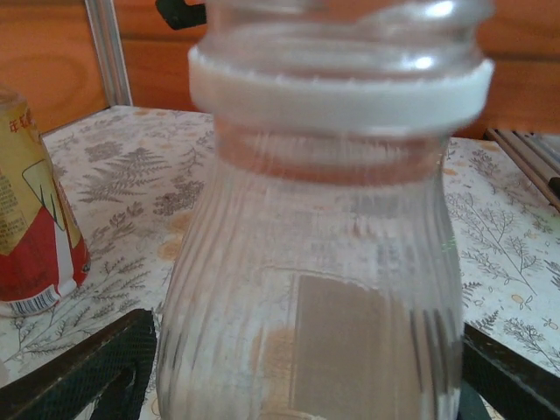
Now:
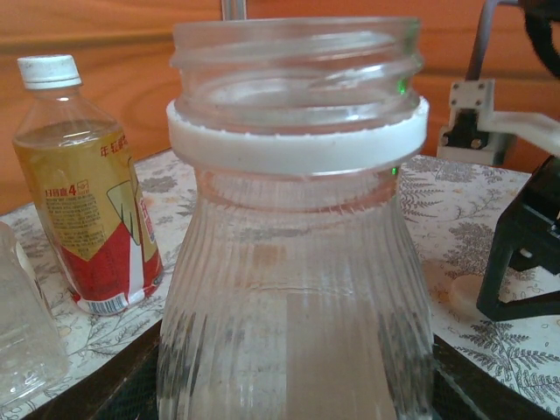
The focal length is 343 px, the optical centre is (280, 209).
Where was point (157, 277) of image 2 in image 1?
[87, 264]
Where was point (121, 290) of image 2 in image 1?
[50, 282]
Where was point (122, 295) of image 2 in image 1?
[51, 287]
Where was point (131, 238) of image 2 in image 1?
[55, 223]
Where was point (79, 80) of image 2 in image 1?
out of view
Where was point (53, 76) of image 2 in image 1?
out of view
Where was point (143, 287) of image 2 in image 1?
[73, 276]
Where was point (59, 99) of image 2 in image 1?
out of view
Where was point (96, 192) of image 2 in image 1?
[10, 174]
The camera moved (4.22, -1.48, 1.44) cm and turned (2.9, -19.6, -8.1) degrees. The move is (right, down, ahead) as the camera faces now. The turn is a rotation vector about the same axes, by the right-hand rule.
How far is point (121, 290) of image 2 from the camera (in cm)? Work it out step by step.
In image 1: (50, 282)
Lens distortion: small
Corrected for the turn = (50, 282) rotated by (-2.9, 19.6, 8.1) degrees = (184, 267)
Disparity in x = 184 - 121 = 63 px
Pixels from centre = 184 - 280 = -96 px
Depth = (focal length * move right - pixels from centre * move ahead) / disparity = (343 * 4.22 - (-96) * 1.44) / 63 = (1447.46 - (-138.24)) / 63 = 1585.7 / 63 = 25.2 cm
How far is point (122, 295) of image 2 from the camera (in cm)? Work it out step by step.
In image 1: (51, 287)
Lens distortion: small
Corrected for the turn = (51, 287) rotated by (-2.9, 19.6, 8.1) degrees = (184, 272)
Disparity in x = 184 - 122 = 62 px
Pixels from centre = 184 - 280 = -96 px
Depth = (focal length * move right - pixels from centre * move ahead) / disparity = (343 * 4.22 - (-96) * 1.44) / 62 = (1447.46 - (-138.24)) / 62 = 1585.7 / 62 = 25.6 cm
